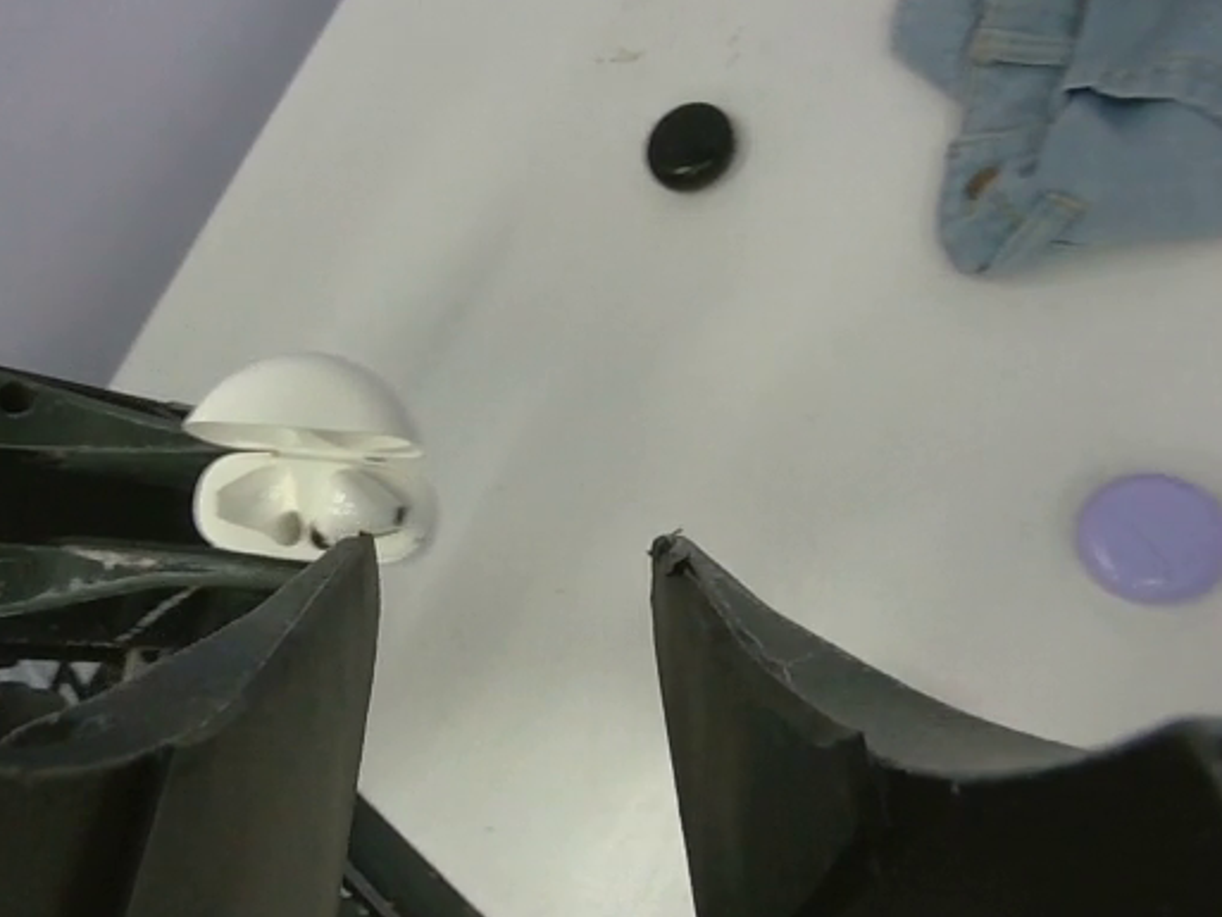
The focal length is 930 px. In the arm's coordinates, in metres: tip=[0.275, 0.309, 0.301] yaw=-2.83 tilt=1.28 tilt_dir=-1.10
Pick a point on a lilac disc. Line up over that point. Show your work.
Lilac disc: at (1154, 534)
Where the gripper would land: (831, 702)
Gap right in the image ≈ 0.125 m
Gap up in the image ≈ 0.052 m
Image right, in the arm's axes = (cos(yaw), sin(yaw)) = (cos(-2.83), sin(-2.83)) = (-0.952, -0.307)
Image up, in the arm's axes = (-sin(yaw), cos(yaw)) = (0.307, -0.952)
Move = gap right × image right + gap up × image up = 0.125 × (-0.952, -0.307) + 0.052 × (0.307, -0.952) = (-0.103, -0.088) m
Goal = tip + move = (0.275, 0.309) + (-0.103, -0.088) = (0.172, 0.221) m
Distance to move = √((-0.103)² + (-0.088)²) = 0.135 m
Already lined up (within 0.02 m)? 0.135 ≥ 0.02, so no
